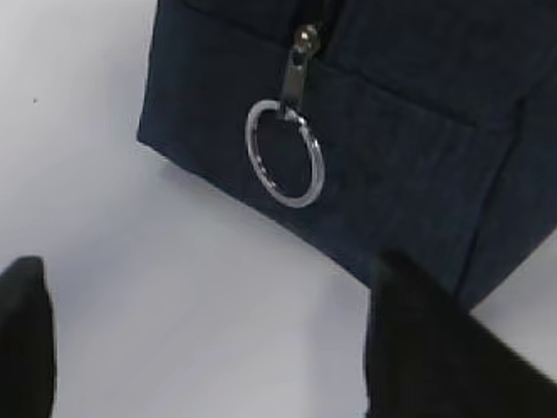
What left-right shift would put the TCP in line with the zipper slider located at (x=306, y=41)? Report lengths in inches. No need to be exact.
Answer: Around 1in to the right.
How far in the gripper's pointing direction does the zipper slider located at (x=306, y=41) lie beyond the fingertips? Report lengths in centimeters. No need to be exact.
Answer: 9cm more.
